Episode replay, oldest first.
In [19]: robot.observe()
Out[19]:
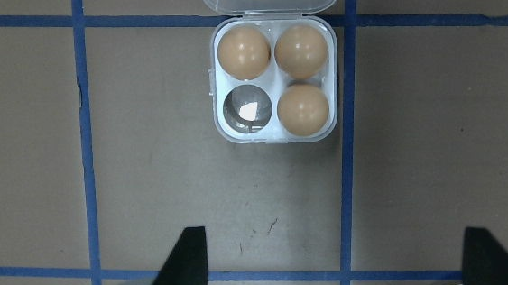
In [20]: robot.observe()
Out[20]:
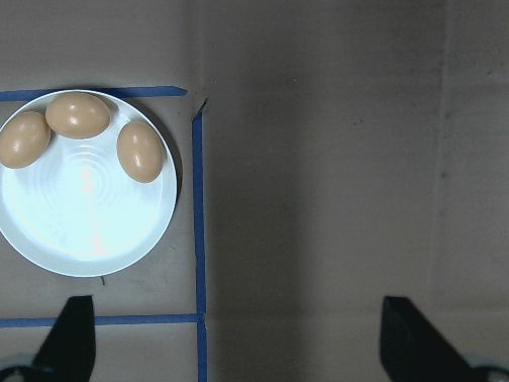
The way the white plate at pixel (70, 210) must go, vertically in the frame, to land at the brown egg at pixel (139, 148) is up.
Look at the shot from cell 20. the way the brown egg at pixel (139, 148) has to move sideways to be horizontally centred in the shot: right.
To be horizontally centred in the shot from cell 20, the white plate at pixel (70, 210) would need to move right.
